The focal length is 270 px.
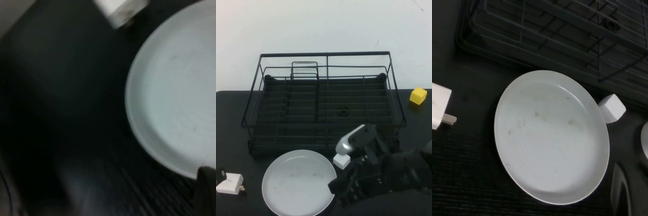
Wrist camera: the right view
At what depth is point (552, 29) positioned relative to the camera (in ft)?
1.58

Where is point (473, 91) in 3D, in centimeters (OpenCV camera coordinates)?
(-9.3, -2.4, 38.2)

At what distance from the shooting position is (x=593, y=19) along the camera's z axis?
556 millimetres

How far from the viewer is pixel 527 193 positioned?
34.8cm

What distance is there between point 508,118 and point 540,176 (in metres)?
0.09

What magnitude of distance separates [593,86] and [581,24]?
0.504 ft

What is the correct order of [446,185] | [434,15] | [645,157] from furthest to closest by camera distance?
1. [645,157]
2. [434,15]
3. [446,185]

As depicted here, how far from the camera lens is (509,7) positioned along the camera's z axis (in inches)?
17.77

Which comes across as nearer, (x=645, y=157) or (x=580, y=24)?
(x=580, y=24)

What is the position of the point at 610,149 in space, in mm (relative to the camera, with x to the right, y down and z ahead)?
(120, 70, 466)

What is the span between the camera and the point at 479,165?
0.35 meters

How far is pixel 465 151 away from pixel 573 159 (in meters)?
0.17

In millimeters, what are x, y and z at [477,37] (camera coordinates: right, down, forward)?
(-89, -100, 387)

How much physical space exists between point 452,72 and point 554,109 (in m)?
0.17

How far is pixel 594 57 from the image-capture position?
19.46 inches

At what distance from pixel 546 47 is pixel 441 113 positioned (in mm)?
217

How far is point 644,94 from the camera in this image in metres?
0.52

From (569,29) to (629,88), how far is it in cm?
15.5

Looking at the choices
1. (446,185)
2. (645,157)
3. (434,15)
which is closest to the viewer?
(446,185)

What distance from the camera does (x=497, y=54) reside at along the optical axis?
0.41 meters

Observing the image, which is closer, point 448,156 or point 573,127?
point 448,156

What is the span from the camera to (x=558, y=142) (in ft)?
1.37

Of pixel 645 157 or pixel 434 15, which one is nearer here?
pixel 434 15
